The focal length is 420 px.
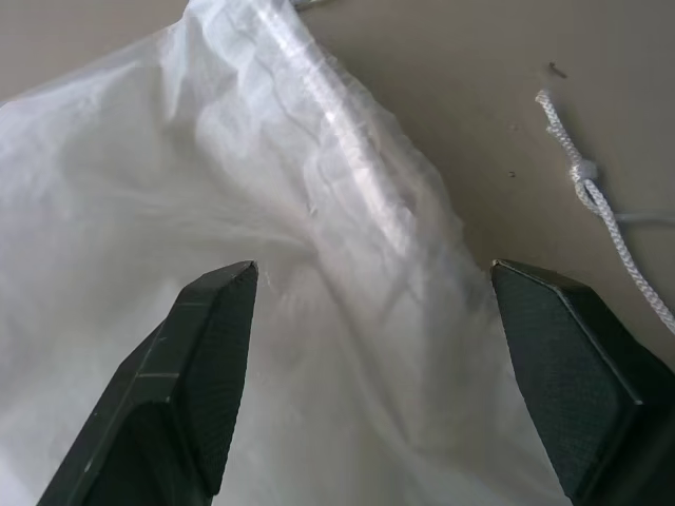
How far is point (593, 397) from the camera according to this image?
6.4 centimetres

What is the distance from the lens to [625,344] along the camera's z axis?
0.211 ft

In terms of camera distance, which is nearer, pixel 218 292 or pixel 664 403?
pixel 664 403

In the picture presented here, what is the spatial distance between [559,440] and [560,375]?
0.011 m

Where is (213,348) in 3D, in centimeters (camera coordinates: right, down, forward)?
(-2.1, 1.6, 7.0)

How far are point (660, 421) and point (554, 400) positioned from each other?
1.9cm

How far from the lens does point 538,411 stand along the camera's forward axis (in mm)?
79

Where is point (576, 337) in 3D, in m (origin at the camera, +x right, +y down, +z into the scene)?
(0.039, 0.014, 0.068)

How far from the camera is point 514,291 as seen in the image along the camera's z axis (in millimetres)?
89

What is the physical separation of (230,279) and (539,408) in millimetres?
64

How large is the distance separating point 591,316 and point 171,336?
0.225 feet

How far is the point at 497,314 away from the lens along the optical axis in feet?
0.327

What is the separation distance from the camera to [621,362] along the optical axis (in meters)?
0.061

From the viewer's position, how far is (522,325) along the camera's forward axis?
0.280 feet

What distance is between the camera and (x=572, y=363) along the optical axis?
0.226ft

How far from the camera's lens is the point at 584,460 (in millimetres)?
65

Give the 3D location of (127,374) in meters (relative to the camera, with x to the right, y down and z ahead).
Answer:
(-0.031, 0.018, 0.061)

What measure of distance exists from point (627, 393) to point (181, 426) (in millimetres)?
64
